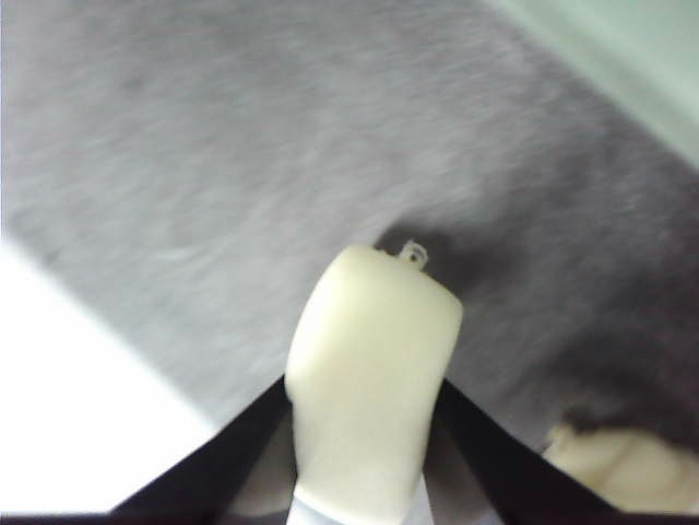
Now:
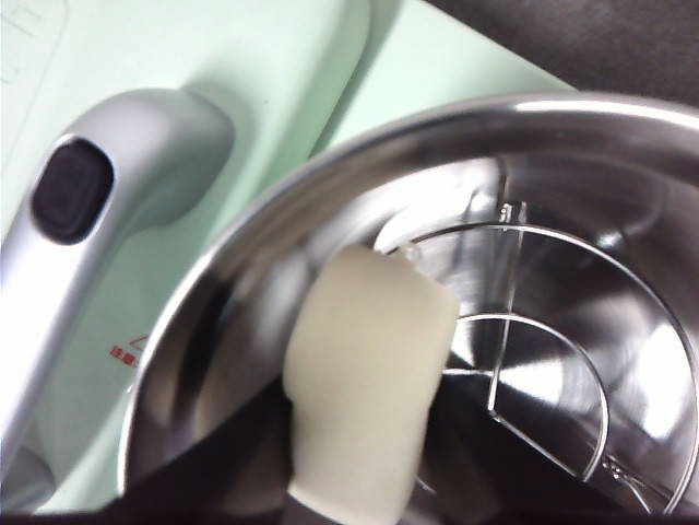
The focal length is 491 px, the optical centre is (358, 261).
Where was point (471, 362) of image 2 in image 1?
out of view
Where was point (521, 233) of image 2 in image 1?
out of view
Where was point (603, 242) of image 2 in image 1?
out of view
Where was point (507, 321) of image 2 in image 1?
out of view
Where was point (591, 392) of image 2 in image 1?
out of view
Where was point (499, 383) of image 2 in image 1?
out of view
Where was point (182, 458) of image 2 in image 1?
on the gripper
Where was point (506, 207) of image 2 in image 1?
out of view
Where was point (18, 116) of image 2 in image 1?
out of view
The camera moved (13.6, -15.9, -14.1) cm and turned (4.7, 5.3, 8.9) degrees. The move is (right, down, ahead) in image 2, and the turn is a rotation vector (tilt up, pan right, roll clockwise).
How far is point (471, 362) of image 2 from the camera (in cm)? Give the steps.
Match in image 1: out of view, so can't triangulate
Depth by eye ≈ 15.3 cm
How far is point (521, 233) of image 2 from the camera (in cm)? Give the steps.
Match in image 1: out of view, so can't triangulate
Depth by eye ≈ 14.3 cm
